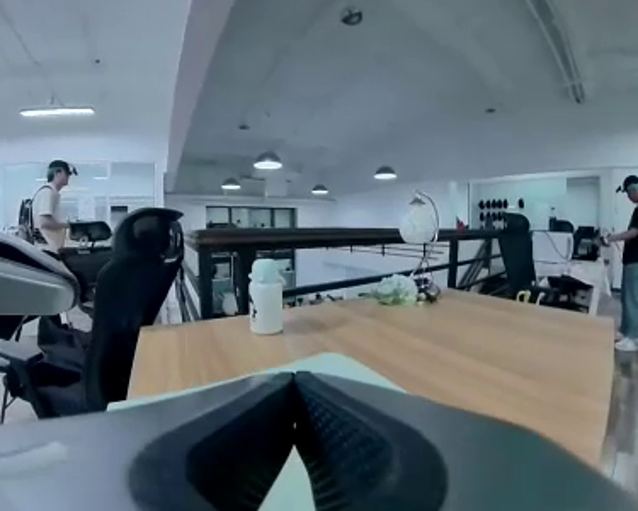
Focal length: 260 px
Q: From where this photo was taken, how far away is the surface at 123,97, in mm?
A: The surface at 123,97 lies at roughly 3346 mm from the camera.
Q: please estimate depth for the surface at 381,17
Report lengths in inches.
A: In this image, the depth of the surface at 381,17 is roughly 93.1 in.
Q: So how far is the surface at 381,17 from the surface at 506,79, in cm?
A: The Euclidean distance from the surface at 381,17 to the surface at 506,79 measures 253.4 cm.
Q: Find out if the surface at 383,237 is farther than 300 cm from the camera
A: No.
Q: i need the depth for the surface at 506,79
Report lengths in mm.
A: The distance between the lens and the surface at 506,79 is 3271 mm.
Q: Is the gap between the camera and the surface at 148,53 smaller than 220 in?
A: Yes.
